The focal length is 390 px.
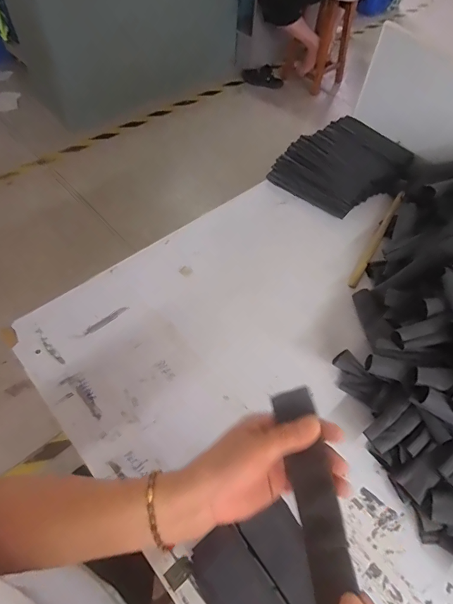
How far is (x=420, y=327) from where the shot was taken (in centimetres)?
54.9

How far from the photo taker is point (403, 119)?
86.9 centimetres

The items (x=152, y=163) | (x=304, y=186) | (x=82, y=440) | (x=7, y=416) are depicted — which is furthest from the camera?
(x=152, y=163)

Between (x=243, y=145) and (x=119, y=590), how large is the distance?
211.3 cm

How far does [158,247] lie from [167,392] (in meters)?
0.284

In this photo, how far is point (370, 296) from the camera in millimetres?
659

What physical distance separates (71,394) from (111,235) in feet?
5.491

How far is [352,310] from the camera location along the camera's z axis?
66.9 centimetres

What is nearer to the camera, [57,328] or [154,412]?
[154,412]

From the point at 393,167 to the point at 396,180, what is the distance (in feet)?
0.091

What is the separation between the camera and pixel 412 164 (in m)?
0.866

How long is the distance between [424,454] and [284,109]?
220.9 cm

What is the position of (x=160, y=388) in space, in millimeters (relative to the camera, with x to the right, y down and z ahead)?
(-99, 129, 589)

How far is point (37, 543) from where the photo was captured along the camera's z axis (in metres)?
0.332

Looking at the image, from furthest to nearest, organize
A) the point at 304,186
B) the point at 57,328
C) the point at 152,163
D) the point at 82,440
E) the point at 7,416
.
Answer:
the point at 152,163 > the point at 7,416 > the point at 304,186 > the point at 57,328 > the point at 82,440

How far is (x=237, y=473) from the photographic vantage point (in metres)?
0.332

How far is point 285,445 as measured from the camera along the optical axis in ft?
1.088

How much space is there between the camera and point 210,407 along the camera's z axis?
58.3 cm

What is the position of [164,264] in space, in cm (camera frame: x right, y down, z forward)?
(-11.1, -6.8, 71.0)

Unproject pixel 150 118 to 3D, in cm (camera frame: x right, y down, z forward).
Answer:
(-43.5, -104.9, 225.1)

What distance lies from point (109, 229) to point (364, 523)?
190.9 cm

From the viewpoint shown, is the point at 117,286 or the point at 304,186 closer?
the point at 117,286

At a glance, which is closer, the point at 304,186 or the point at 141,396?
the point at 141,396
